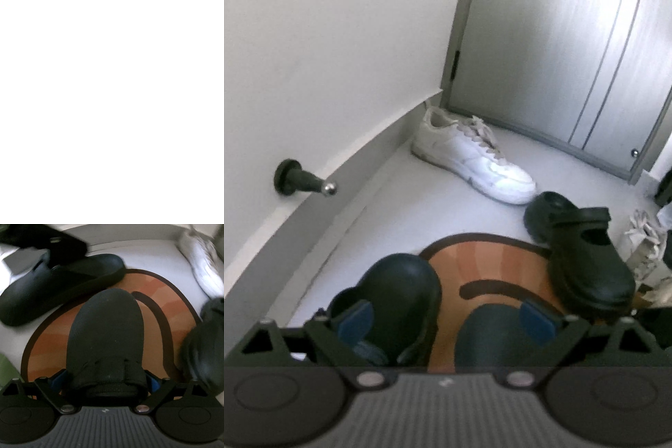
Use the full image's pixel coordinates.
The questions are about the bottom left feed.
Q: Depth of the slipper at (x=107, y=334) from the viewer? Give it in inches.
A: Around 4in.
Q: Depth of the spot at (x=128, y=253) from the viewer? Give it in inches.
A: Around 12in.
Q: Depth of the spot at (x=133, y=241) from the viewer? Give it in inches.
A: Around 13in.
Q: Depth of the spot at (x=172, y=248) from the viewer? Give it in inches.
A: Around 14in.
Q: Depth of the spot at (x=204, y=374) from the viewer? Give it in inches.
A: Around 6in.
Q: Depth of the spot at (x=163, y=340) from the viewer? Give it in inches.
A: Around 9in.
